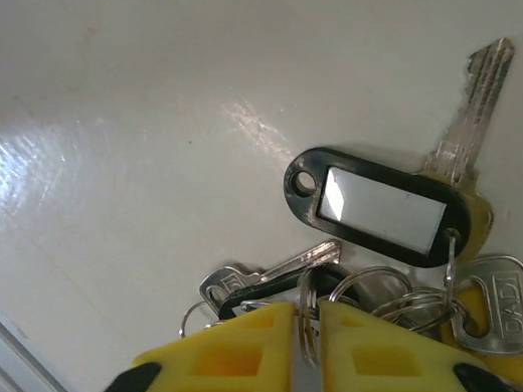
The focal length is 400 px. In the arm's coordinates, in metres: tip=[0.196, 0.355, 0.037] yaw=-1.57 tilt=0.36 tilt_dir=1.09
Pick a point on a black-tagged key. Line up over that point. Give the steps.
Black-tagged key: pixel (381, 205)
Where the gripper would land: (331, 280)
Gap right in the image ≈ 0.013 m
Gap up in the image ≈ 0.025 m
Image right, in the arm's axes = (cos(yaw), sin(yaw)) = (cos(-1.57), sin(-1.57)) = (0.001, -1.000)
Image up, in the arm's axes = (-sin(yaw), cos(yaw)) = (1.000, 0.001)
Move = gap right · image right + gap up · image up = 0.013 · (0.001, -1.000) + 0.025 · (1.000, 0.001) = (0.025, -0.013) m
Target = tip + move = (0.196, 0.355) + (0.025, -0.013) = (0.221, 0.342) m
Length of the move = √(0.025² + (-0.013)²) = 0.028 m
Lined up before the move (within 0.02 m)? 0.028 ≥ 0.02, so no
